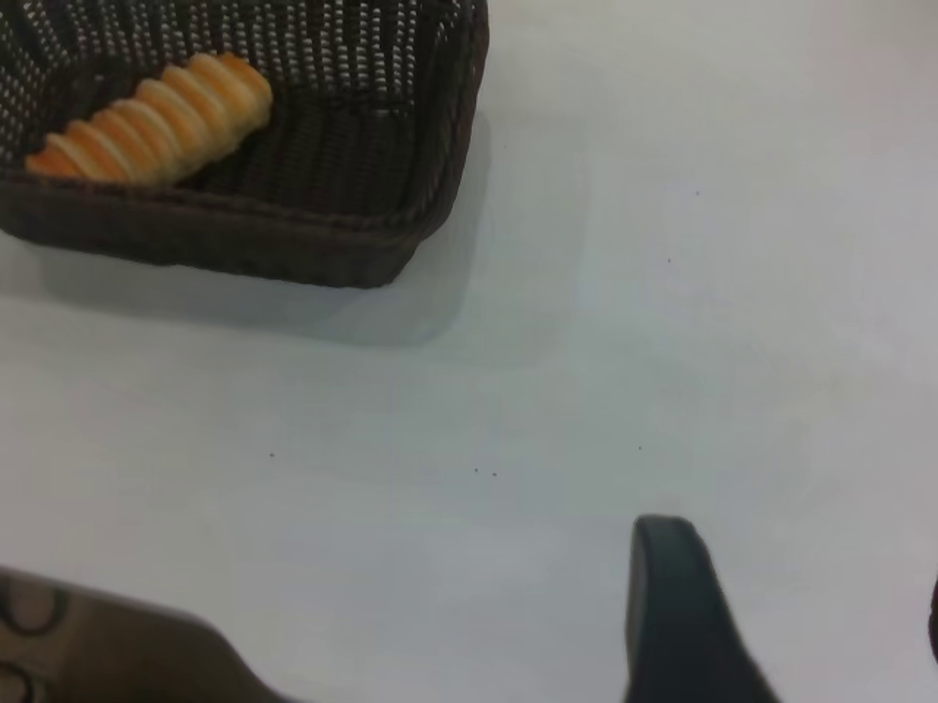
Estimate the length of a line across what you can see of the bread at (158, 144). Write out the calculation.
Actual span: about 5.4 cm
Opposite edges: (132, 97), (178, 180)
Span in pixels = sqrt((178 - 132)^2 + (180 - 97)^2) = 95 px
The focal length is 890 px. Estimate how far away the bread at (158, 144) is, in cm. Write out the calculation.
Depth = focal length * actual span / span in pixels = 890 * 5.4 / 95 = 50.6 cm
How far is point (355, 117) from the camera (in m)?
0.58
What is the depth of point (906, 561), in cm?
44.0
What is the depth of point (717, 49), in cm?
62.2
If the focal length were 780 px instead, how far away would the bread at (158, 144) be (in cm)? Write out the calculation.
Depth = focal length * actual span / span in pixels = 780 * 5.4 / 95 = 44.3 cm
